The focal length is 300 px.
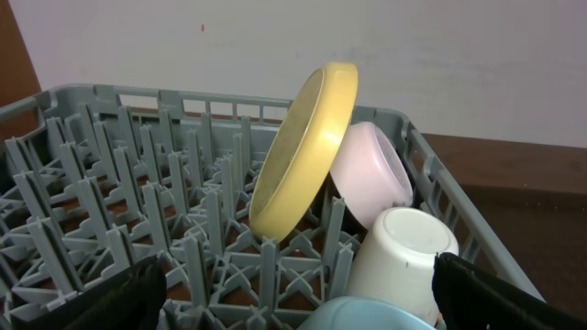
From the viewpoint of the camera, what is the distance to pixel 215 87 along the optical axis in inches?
23.68

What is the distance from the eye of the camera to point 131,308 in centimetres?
8.0

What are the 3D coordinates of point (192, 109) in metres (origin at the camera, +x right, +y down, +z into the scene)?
(-0.174, -0.094, 0.498)

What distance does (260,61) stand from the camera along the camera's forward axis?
572 mm

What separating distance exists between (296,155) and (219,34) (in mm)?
442

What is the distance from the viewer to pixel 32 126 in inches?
15.32

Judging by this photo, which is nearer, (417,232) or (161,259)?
(417,232)

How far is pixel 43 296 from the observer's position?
23.8cm

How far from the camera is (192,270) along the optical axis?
0.221m

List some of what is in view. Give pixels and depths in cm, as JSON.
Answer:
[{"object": "blue bowl", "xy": [368, 315], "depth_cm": 14.5}, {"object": "plate", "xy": [303, 150], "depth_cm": 20.4}]

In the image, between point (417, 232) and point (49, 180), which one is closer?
point (417, 232)

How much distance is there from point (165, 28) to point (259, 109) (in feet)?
0.911

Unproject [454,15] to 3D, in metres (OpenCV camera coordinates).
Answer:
(0.275, -0.262, 0.512)

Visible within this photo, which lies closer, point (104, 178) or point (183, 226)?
point (183, 226)

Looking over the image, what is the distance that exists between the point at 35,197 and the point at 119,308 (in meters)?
0.269

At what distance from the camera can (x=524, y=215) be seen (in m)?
0.402

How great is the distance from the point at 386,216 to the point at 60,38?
69.7cm

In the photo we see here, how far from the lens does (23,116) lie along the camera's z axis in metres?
0.383
